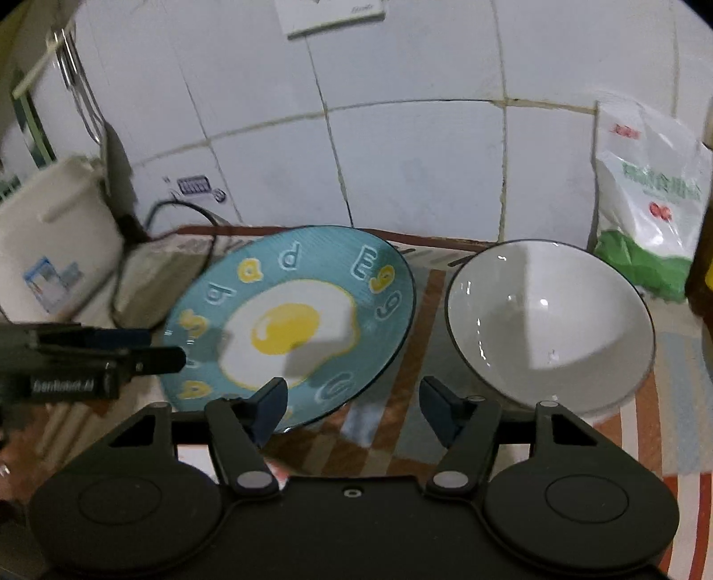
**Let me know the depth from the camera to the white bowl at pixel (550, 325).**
18.7 cm

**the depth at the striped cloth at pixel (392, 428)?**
18.2 cm

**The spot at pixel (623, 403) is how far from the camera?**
10.0 cm

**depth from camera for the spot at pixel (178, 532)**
3.9 cm

